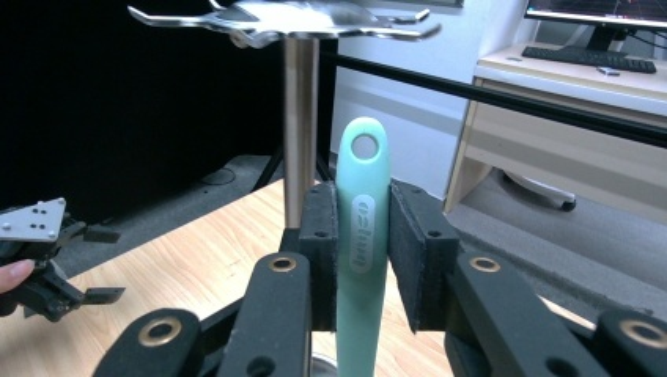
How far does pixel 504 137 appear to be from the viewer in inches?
53.64

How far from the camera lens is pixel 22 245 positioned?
339 millimetres

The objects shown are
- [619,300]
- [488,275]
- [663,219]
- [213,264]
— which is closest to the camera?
[488,275]

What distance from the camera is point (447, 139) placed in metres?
1.50

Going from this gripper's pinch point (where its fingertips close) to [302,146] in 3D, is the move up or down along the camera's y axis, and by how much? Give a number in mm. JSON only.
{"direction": "up", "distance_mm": 31}

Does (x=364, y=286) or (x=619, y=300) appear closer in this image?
(x=364, y=286)

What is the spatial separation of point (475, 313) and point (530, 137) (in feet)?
4.78

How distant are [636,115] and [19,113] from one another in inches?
75.76

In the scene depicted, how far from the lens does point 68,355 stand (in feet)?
1.35

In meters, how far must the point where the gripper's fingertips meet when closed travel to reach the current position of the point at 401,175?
1.67

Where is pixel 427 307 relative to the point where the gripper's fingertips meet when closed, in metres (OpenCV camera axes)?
(0.013, 0.019, -0.034)

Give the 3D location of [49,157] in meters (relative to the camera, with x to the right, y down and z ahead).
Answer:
(-0.987, -0.110, 1.183)

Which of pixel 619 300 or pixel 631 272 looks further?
pixel 631 272

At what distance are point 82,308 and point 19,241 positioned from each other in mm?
183

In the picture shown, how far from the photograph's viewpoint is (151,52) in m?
1.30

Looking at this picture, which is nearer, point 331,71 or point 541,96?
point 541,96

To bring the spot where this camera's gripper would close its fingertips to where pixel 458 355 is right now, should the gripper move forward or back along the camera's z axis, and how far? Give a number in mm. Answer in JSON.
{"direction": "back", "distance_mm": 45}

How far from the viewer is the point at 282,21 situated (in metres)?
0.13

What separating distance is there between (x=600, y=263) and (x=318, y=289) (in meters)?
1.78

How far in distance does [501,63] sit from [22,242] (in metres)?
1.42

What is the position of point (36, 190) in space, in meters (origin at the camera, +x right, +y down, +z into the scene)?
(-1.045, 0.006, 1.199)

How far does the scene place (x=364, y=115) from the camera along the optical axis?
5.730 feet

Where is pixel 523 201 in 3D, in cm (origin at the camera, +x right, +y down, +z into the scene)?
(100.7, 6.6, 179.0)

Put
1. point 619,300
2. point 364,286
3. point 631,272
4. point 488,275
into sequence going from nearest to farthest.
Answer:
point 488,275, point 364,286, point 619,300, point 631,272

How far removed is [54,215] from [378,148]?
1.330 ft

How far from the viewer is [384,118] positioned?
167.3cm

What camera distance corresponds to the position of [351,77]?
1.70m
